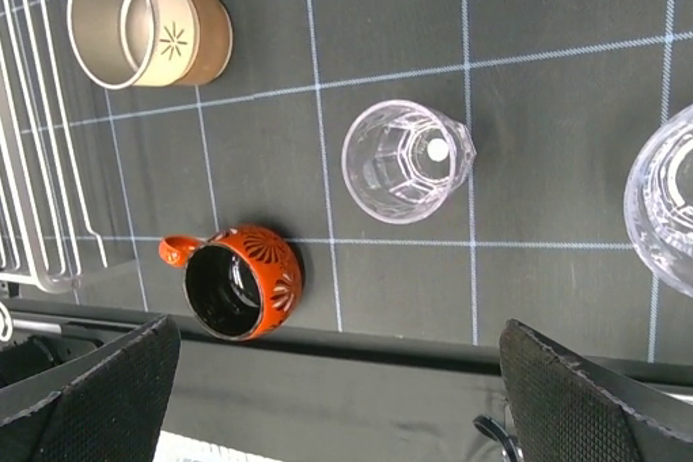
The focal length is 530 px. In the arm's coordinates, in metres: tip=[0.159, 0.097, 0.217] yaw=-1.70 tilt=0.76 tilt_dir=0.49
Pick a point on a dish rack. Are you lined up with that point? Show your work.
Dish rack: pixel (33, 216)
Going straight down, the gripper lands at: (507, 210)
Gap right in the picture ≈ -0.340 m
Gap up in the picture ≈ -0.021 m
Picture right, in the arm's axes = (cos(yaw), sin(yaw)) = (cos(-1.70), sin(-1.70)) = (-0.129, -0.992)
Picture up, in the arm's axes = (-sin(yaw), cos(yaw)) = (0.992, -0.129)
Move = gap right · picture right + gap up · picture up = -0.340 · (-0.129, -0.992) + (-0.021) · (0.992, -0.129) = (0.023, 0.340) m
New position = tip + move = (0.159, 0.097) + (0.023, 0.340) = (0.182, 0.437) m
Distance to move = √(0.023² + 0.340²) = 0.341 m
Lined up (within 0.02 m)? 0.341 ≥ 0.02, so no
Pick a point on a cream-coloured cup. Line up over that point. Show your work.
Cream-coloured cup: pixel (135, 29)
Going straight down, the gripper lands at: (507, 210)
Gap right in the picture ≈ -0.267 m
Gap up in the picture ≈ 0.116 m
Picture right, in the arm's axes = (cos(yaw), sin(yaw)) = (cos(-1.70), sin(-1.70)) = (-0.129, -0.992)
Picture up, in the arm's axes = (-sin(yaw), cos(yaw)) = (0.992, -0.129)
Move = gap right · picture right + gap up · picture up = -0.267 · (-0.129, -0.992) + 0.116 · (0.992, -0.129) = (0.150, 0.250) m
New position = tip + move = (0.159, 0.097) + (0.150, 0.250) = (0.309, 0.347) m
Distance to move = √(0.150² + 0.250²) = 0.292 m
Lined up before the move (within 0.02 m)? 0.292 ≥ 0.02, so no
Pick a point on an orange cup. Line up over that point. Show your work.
Orange cup: pixel (258, 269)
Going straight down, the gripper lands at: (507, 210)
Gap right in the picture ≈ -0.149 m
Gap up in the picture ≈ -0.045 m
Picture right, in the arm's axes = (cos(yaw), sin(yaw)) = (cos(-1.70), sin(-1.70)) = (-0.129, -0.992)
Picture up, in the arm's axes = (-sin(yaw), cos(yaw)) = (0.992, -0.129)
Move = gap right · picture right + gap up · picture up = -0.149 · (-0.129, -0.992) + (-0.045) · (0.992, -0.129) = (-0.025, 0.154) m
New position = tip + move = (0.159, 0.097) + (-0.025, 0.154) = (0.134, 0.251) m
Distance to move = √((-0.025)² + 0.154²) = 0.156 m
Lined up before the move (within 0.02 m)? 0.156 ≥ 0.02, so no
